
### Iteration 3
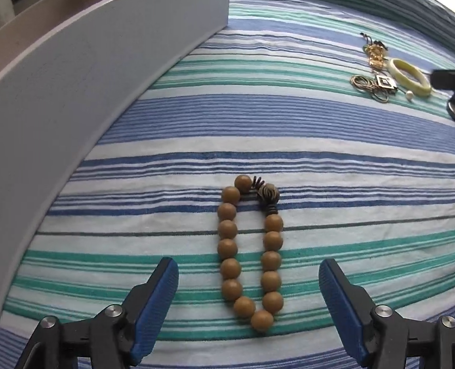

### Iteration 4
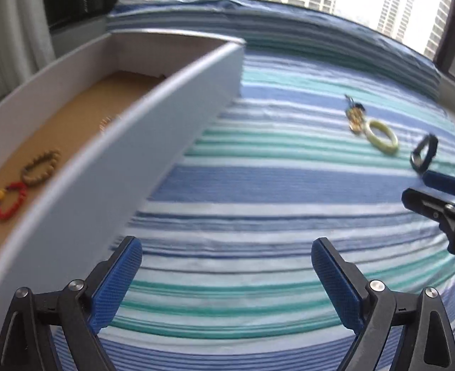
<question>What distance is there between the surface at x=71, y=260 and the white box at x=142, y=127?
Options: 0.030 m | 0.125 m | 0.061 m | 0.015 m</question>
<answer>0.125 m</answer>
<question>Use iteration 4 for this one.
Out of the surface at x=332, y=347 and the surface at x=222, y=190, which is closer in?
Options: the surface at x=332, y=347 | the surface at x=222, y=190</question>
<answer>the surface at x=332, y=347</answer>
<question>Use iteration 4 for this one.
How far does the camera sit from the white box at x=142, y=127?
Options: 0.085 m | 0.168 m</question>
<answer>0.168 m</answer>
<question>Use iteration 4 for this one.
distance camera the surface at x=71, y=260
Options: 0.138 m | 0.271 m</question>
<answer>0.138 m</answer>
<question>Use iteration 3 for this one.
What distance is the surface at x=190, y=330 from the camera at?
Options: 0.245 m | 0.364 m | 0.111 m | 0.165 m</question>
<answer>0.111 m</answer>
